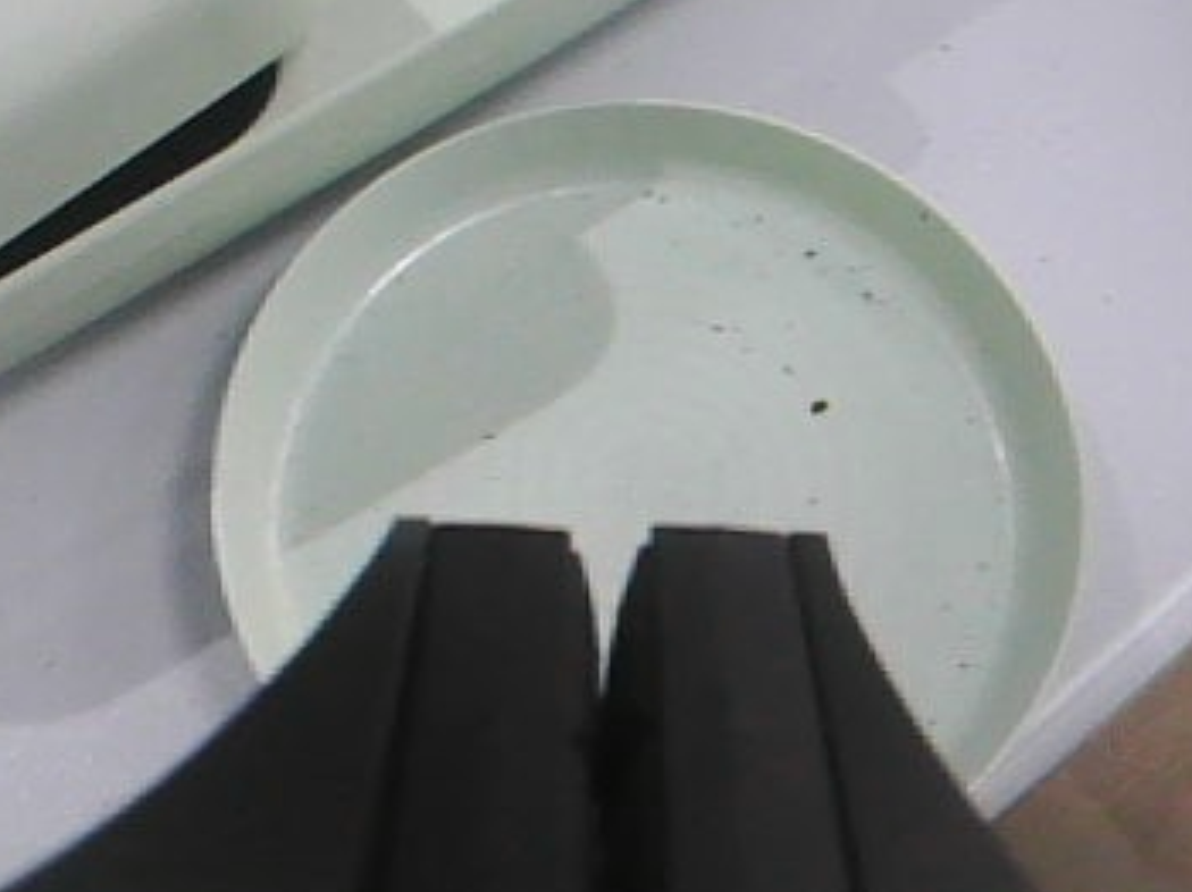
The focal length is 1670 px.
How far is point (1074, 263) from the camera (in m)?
0.408
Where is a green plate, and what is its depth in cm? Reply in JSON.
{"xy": [645, 383], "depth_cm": 38.4}
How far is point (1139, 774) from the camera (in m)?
1.109
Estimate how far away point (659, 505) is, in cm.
37.0
